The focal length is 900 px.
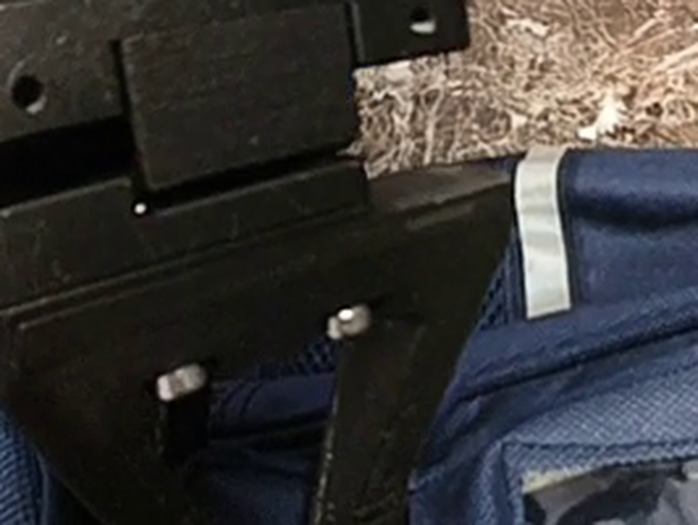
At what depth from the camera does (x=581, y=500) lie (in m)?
0.127

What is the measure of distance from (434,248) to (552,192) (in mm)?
113

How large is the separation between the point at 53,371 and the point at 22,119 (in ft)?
0.080

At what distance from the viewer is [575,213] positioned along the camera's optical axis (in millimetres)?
209

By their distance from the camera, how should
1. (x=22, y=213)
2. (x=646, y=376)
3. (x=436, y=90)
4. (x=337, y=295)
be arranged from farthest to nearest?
(x=436, y=90) > (x=646, y=376) > (x=337, y=295) > (x=22, y=213)

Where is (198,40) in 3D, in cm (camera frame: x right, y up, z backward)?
(-1.5, 2.2, -8.7)

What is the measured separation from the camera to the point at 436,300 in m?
0.111

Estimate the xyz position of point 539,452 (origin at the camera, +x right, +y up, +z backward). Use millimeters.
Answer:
(26, -27, -123)

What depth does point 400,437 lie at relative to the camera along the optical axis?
0.118m

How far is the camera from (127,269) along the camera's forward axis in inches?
3.48

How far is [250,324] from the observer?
0.319 feet

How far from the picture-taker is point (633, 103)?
0.279 m

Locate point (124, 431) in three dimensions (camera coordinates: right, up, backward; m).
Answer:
(-0.024, -0.018, -0.094)

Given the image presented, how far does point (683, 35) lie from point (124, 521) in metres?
0.250

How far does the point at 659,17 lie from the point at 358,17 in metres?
0.222

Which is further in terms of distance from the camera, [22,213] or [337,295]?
[337,295]

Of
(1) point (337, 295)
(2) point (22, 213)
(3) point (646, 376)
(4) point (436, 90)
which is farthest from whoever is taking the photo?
(4) point (436, 90)

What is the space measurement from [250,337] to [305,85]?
0.091 ft

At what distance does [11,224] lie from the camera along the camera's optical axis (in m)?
0.082

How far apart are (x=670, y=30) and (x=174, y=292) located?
24.2 centimetres

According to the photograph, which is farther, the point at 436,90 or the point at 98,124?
the point at 436,90

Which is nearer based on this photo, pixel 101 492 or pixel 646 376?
pixel 101 492

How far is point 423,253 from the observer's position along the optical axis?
0.348 feet
